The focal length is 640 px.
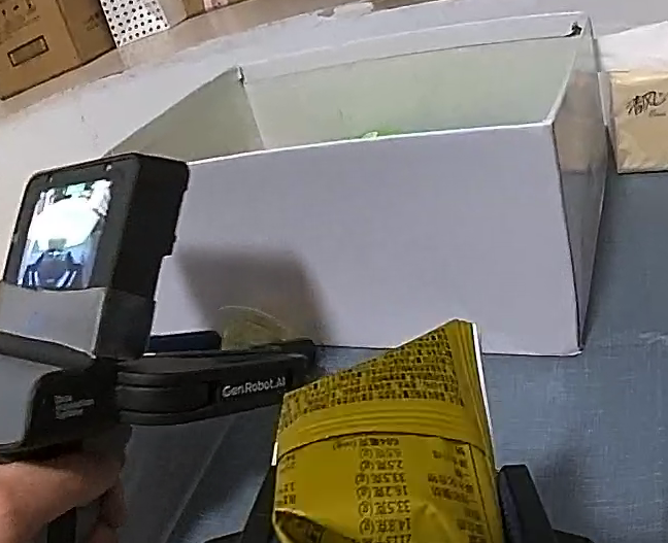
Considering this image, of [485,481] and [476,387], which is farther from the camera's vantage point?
[476,387]

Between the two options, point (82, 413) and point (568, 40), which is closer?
point (82, 413)

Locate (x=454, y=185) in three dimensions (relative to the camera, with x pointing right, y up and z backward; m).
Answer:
(0.049, 0.036, -0.258)

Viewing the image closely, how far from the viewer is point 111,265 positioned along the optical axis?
0.211 m

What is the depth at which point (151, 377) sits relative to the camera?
0.210 meters

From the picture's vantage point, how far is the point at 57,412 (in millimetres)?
185

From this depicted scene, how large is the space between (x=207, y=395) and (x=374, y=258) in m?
0.111

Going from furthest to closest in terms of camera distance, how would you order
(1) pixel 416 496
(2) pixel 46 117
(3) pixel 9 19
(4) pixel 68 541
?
(3) pixel 9 19, (2) pixel 46 117, (4) pixel 68 541, (1) pixel 416 496

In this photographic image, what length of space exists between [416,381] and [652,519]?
0.149 meters

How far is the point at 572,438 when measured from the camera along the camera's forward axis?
24.9 cm

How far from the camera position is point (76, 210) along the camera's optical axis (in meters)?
0.233

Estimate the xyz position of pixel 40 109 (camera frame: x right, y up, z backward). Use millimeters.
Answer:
(-389, 217, -757)

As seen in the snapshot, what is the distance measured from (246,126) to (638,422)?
1.293 ft

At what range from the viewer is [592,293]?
12.70 inches

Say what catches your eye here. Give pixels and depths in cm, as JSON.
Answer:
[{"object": "yellow-green snack bag", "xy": [381, 434], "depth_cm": 11.0}, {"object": "white box", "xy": [403, 227], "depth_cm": 28.1}]

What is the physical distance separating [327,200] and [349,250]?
2.8cm

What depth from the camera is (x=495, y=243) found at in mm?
267

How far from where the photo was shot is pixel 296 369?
267 millimetres
